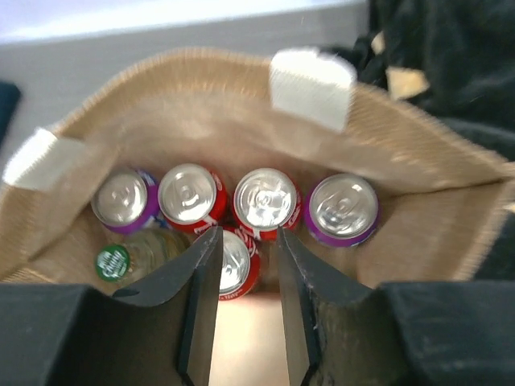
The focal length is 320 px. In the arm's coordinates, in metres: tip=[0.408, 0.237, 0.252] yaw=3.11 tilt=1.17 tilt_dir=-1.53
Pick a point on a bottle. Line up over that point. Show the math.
Bottle: at (122, 263)
Going straight down, the gripper lands at: (280, 266)
Offset right in the picture ≈ -0.102 m
Offset up in the picture ≈ -0.007 m
Picture right, in the arm's axes = (cos(yaw), sin(yaw)) = (cos(3.11), sin(3.11)) = (-1.000, 0.032)
Picture up, in the arm's axes = (-sin(yaw), cos(yaw)) = (-0.032, -1.000)
Move = offset right * picture right + offset up * picture up = -0.102 * (-1.000, 0.032) + (-0.007) * (-0.032, -1.000) = (0.102, 0.004) m
Target = tip + move = (0.408, 0.237) + (0.102, 0.004) = (0.510, 0.241) m
Length of the move = sqrt(0.102^2 + 0.004^2) = 0.102 m
Already lined up (within 0.02 m)? 0.102 >= 0.02, so no
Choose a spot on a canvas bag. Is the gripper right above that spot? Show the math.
Canvas bag: at (385, 146)
Going straight down, the gripper lands at: (280, 266)
Offset right in the picture ≈ 0.066 m
Offset up in the picture ≈ 0.040 m
Picture right, in the arm's axes = (cos(yaw), sin(yaw)) = (cos(3.11), sin(3.11)) = (-1.000, 0.032)
Picture up, in the arm's axes = (-sin(yaw), cos(yaw)) = (-0.032, -1.000)
Move = offset right * picture right + offset up * picture up = 0.066 * (-1.000, 0.032) + 0.040 * (-0.032, -1.000) = (-0.067, -0.038) m
Target = tip + move = (0.408, 0.237) + (-0.067, -0.038) = (0.341, 0.199) m
Length of the move = sqrt((-0.067)^2 + (-0.038)^2) = 0.077 m
Lined up (within 0.02 m)? 0.077 >= 0.02, so no
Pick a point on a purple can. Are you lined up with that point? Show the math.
Purple can: at (342, 204)
Going straight down, the gripper lands at: (280, 266)
Offset right in the picture ≈ 0.060 m
Offset up in the picture ≈ 0.045 m
Picture right, in the arm's axes = (cos(yaw), sin(yaw)) = (cos(3.11), sin(3.11)) = (-1.000, 0.032)
Picture up, in the arm's axes = (-sin(yaw), cos(yaw)) = (-0.032, -1.000)
Move = offset right * picture right + offset up * picture up = 0.060 * (-1.000, 0.032) + 0.045 * (-0.032, -1.000) = (-0.061, -0.043) m
Target = tip + move = (0.408, 0.237) + (-0.061, -0.043) = (0.347, 0.194) m
Length of the move = sqrt((-0.061)^2 + (-0.043)^2) = 0.075 m
Lined up (within 0.02 m)? 0.075 >= 0.02, so no
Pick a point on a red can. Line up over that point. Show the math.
Red can: at (194, 197)
Going straight down, the gripper lands at: (280, 266)
Offset right in the picture ≈ -0.070 m
Offset up in the picture ≈ 0.056 m
Picture right, in the arm's axes = (cos(yaw), sin(yaw)) = (cos(3.11), sin(3.11)) = (-1.000, 0.032)
Picture up, in the arm's axes = (-sin(yaw), cos(yaw)) = (-0.032, -1.000)
Move = offset right * picture right + offset up * picture up = -0.070 * (-1.000, 0.032) + 0.056 * (-0.032, -1.000) = (0.068, -0.058) m
Target = tip + move = (0.408, 0.237) + (0.068, -0.058) = (0.476, 0.179) m
Length of the move = sqrt(0.068^2 + (-0.058)^2) = 0.089 m
Already lined up (within 0.02 m)? 0.089 >= 0.02, so no
